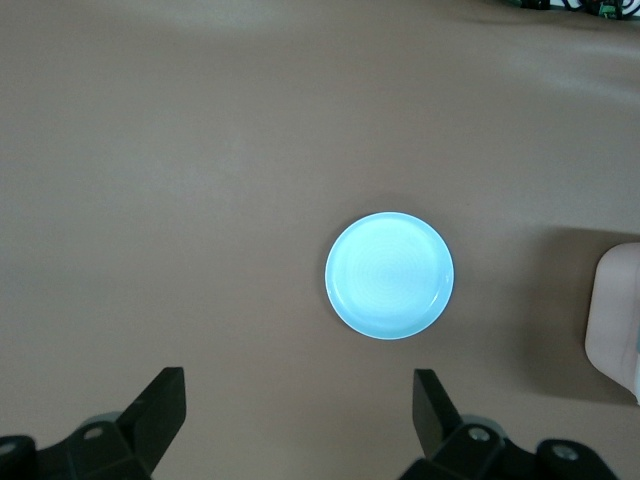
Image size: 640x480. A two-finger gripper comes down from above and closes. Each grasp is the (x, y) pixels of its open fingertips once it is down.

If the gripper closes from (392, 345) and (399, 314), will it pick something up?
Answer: Yes

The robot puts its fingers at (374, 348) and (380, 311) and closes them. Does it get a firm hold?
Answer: Yes

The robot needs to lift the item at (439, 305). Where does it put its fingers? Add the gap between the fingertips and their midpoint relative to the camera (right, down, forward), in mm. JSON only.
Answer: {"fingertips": [[431, 277], [454, 280]], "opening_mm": 35, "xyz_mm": [178, 52, 576]}

